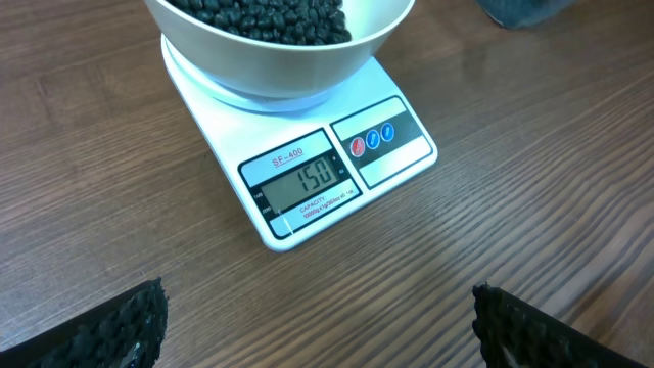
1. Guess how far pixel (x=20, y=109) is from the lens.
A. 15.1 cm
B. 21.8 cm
B. 21.8 cm
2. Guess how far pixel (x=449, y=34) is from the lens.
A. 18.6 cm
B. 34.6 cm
B. 34.6 cm
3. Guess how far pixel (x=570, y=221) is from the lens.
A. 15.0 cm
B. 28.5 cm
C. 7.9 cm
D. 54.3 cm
B. 28.5 cm
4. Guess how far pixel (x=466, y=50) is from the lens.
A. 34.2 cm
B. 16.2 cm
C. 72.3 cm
A. 34.2 cm
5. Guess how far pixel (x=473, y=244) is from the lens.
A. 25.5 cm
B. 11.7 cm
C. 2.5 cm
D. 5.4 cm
A. 25.5 cm
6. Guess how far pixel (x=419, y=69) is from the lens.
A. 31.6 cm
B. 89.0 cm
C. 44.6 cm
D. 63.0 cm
A. 31.6 cm
